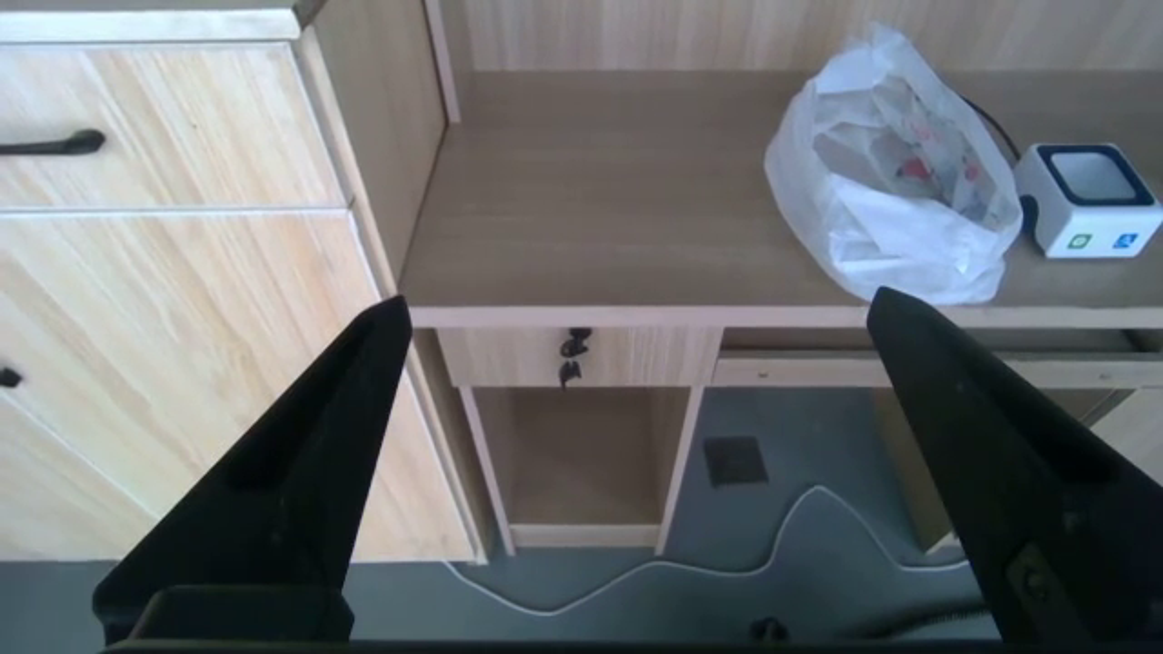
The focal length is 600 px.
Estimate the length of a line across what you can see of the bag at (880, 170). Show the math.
Physical size: about 28.0 cm
Endpoints: (803, 87), (995, 293)
Size in pixels = sqrt((995 - 803)^2 + (293 - 87)^2) = 282 px
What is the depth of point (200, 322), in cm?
55.8
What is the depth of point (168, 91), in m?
0.396
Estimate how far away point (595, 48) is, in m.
0.799
